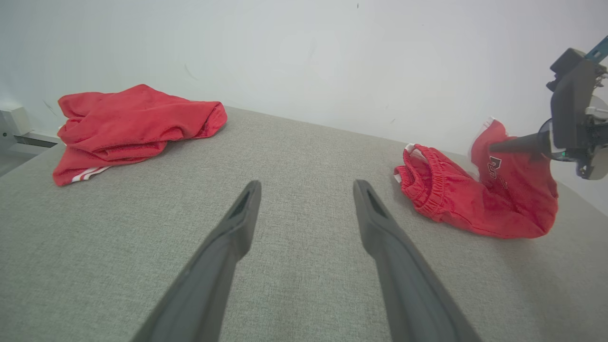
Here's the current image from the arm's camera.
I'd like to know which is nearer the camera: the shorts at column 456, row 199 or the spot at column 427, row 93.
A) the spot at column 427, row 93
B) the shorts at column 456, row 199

B)

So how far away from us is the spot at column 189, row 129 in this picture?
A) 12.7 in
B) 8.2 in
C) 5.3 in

A)

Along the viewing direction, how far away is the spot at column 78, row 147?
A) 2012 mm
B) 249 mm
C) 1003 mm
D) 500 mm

B)

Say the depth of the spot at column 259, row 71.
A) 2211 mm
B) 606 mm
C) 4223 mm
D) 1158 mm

B)

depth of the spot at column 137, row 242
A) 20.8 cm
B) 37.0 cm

A)

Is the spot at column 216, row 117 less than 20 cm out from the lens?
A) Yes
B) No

B)

